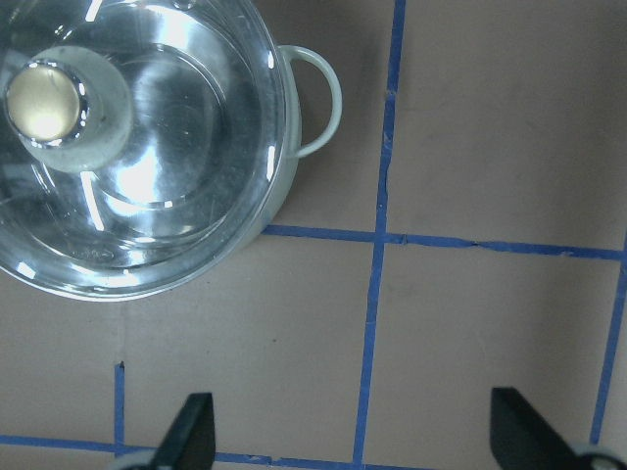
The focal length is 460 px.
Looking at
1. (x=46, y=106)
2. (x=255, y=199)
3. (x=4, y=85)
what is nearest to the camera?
(x=46, y=106)

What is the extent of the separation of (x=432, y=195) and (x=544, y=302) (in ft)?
0.49

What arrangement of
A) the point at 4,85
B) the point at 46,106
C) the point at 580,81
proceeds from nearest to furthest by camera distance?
the point at 46,106, the point at 4,85, the point at 580,81

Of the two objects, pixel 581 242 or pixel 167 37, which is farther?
pixel 581 242

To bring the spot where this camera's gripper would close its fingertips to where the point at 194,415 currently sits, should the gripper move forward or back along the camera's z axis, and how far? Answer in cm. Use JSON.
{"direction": "back", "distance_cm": 3.2}

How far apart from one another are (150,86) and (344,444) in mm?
383

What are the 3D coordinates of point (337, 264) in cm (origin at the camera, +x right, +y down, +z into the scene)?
(2.1, 2.9, 43.5)

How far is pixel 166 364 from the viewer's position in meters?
0.45

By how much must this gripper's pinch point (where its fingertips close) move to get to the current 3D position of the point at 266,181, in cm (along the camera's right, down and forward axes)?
(-4.3, -9.2, 13.6)

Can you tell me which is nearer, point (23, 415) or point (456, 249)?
point (456, 249)

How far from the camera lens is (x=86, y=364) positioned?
1.481 ft

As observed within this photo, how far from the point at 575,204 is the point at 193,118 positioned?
0.35 metres

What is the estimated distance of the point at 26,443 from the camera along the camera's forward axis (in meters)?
0.46

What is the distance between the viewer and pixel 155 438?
1.516 feet

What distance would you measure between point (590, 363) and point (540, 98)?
0.26 meters

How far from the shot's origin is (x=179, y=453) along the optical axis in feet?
0.36

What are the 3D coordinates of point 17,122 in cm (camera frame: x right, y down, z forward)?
(-15.2, -5.7, 23.1)

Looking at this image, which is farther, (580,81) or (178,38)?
(580,81)

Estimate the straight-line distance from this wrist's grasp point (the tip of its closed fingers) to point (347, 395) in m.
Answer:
0.31

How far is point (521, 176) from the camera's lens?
0.42 metres

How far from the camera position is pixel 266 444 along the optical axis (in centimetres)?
46.2

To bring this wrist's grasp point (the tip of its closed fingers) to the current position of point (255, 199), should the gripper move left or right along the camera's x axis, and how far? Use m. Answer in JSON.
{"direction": "left", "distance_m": 0.051}

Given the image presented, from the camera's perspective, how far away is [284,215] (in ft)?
1.41

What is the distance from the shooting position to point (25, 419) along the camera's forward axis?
0.46 m

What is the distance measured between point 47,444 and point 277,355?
257mm

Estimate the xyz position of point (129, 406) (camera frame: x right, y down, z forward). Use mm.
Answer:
(-187, 173, 457)

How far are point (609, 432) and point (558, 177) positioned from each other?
10.40 inches
